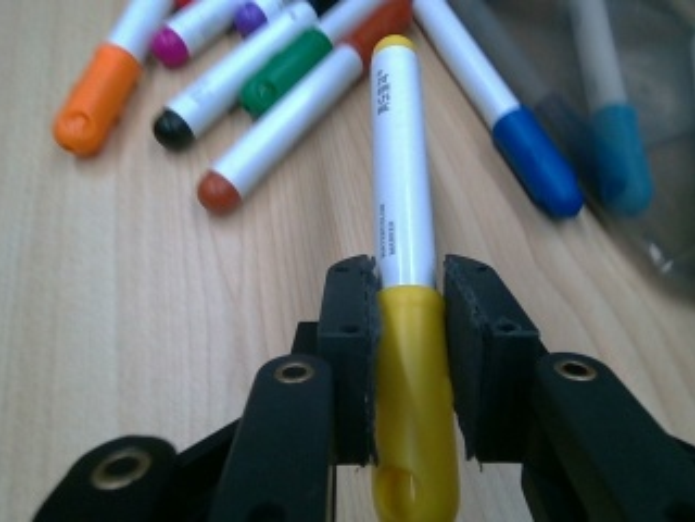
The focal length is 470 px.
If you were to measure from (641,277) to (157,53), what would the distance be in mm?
212

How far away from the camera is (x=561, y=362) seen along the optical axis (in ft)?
0.228

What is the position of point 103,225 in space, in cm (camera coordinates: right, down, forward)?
(-8.7, -1.3, 17.2)

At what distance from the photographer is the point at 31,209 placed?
0.174 m

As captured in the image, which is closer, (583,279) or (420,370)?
(420,370)

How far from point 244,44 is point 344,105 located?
0.047m

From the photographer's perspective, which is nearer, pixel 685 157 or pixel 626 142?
pixel 626 142

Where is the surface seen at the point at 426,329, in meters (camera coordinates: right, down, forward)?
(0.016, 0.014, 0.094)

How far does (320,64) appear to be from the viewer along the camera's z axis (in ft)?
0.639

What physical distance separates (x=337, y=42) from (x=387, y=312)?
14.7cm

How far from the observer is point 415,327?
0.094 metres

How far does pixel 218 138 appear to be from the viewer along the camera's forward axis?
19.2 centimetres

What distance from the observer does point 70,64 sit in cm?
20.7

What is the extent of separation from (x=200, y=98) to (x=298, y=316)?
0.092 meters

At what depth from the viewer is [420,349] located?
0.300ft

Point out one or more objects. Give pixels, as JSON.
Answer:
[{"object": "yellow marker", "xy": [402, 218]}]

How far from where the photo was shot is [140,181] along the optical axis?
0.181m

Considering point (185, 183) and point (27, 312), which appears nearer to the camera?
point (27, 312)
